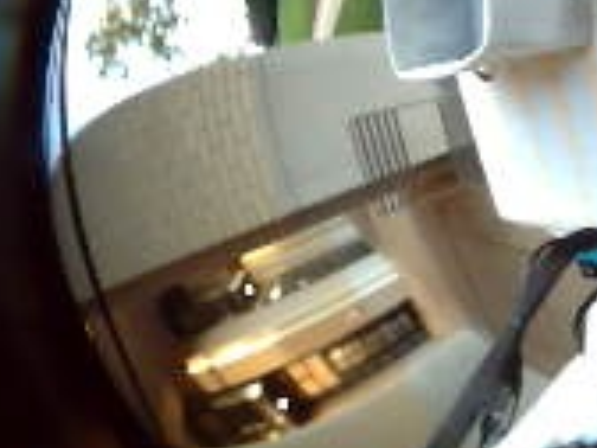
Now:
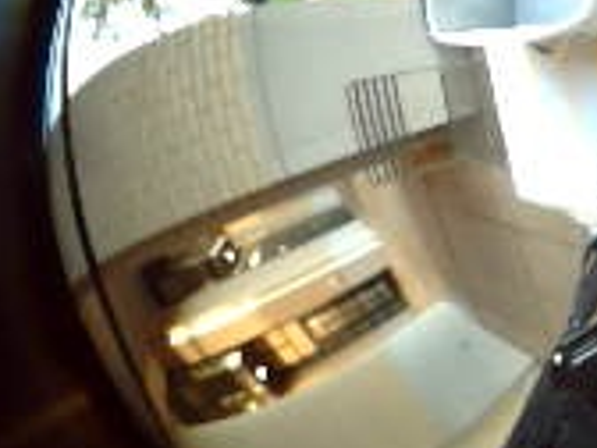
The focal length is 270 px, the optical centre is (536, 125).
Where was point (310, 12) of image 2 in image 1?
[312, 51]
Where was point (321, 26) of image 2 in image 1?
[322, 65]
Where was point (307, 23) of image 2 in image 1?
[309, 62]
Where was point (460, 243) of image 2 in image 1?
[475, 270]
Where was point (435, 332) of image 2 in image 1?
[459, 361]
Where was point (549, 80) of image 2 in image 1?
[510, 104]
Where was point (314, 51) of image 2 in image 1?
[319, 90]
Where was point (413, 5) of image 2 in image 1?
hidden
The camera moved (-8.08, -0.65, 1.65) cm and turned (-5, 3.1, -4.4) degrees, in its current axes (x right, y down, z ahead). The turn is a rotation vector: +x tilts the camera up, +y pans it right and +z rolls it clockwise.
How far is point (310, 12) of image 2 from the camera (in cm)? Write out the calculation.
Match in image 1: (312, 51)
Lens distortion: too large to triangulate
Depth ≈ 100.7 cm
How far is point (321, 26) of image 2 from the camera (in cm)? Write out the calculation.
Match in image 1: (322, 65)
Lens distortion: too large to triangulate
Depth ≈ 105.0 cm
